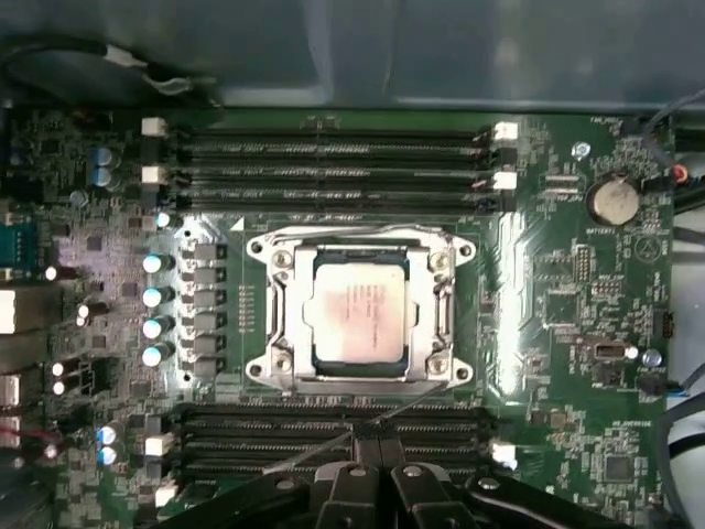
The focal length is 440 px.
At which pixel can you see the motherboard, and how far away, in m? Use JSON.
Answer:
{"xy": [551, 331], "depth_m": 0.199}

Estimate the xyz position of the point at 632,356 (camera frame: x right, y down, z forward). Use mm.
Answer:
(122, 38, 188)

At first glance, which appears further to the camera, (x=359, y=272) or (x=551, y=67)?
(x=359, y=272)

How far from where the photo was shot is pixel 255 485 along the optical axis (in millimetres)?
97

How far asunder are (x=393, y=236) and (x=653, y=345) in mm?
131

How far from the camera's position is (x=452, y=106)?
0.192 m

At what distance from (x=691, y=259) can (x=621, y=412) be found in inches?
3.31

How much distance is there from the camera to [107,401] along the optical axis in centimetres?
19.9

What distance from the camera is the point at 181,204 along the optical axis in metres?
0.195

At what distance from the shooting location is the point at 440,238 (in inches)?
7.67

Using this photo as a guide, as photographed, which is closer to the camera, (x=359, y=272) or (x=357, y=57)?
(x=357, y=57)

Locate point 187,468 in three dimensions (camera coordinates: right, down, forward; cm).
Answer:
(-7.2, 8.9, 19.3)

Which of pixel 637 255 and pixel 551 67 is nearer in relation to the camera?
pixel 551 67

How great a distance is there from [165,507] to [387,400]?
111 millimetres

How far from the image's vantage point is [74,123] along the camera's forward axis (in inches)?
7.75

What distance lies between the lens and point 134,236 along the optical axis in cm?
19.8

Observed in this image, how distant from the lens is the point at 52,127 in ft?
0.645

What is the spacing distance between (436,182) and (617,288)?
97 millimetres
